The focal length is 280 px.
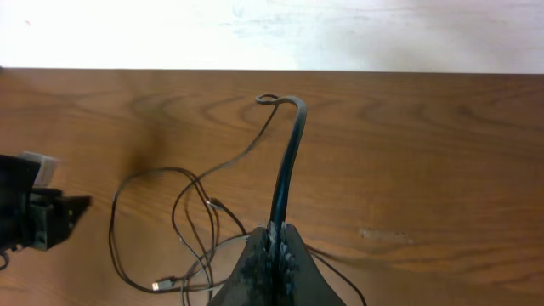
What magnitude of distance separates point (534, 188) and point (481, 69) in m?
0.21

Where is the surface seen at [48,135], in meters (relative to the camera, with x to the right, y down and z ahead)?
(-0.564, -0.041, 0.698)

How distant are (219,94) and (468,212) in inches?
20.14

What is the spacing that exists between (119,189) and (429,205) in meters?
0.61

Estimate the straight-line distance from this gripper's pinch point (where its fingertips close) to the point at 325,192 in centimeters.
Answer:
41.2

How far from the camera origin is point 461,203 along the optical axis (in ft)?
1.43

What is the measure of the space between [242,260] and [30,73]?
1027mm

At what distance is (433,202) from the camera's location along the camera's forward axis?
0.45 meters

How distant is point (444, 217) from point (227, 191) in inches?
14.81

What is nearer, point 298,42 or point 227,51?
point 298,42

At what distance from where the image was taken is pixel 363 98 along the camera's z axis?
530mm

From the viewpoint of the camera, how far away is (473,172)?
0.45 metres

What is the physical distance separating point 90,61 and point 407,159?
0.77 metres

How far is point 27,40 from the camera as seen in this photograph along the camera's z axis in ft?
2.15

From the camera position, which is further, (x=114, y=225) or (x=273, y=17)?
(x=114, y=225)

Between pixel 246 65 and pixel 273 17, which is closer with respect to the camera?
pixel 273 17

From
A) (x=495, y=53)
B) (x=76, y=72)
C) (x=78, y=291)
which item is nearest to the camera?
(x=495, y=53)

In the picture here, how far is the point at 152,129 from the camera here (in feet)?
2.05

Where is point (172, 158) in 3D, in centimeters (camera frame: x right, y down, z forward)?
(-20.6, 1.5, 58.9)

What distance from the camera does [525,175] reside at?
42.7 centimetres

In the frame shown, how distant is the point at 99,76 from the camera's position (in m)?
0.72

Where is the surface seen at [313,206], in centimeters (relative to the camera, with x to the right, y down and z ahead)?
(7.8, 9.8, 48.9)

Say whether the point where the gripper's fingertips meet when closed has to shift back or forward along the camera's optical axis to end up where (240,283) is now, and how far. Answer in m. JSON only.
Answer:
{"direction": "back", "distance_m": 0.036}

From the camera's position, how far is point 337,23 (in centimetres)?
44.1

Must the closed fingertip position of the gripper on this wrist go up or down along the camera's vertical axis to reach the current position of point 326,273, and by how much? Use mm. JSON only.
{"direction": "down", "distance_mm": 165}

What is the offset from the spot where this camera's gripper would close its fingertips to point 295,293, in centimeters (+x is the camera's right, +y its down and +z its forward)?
(0.5, -0.7, -4.0)

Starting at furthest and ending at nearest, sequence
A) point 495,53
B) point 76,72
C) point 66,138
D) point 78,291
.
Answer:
1. point 76,72
2. point 66,138
3. point 78,291
4. point 495,53
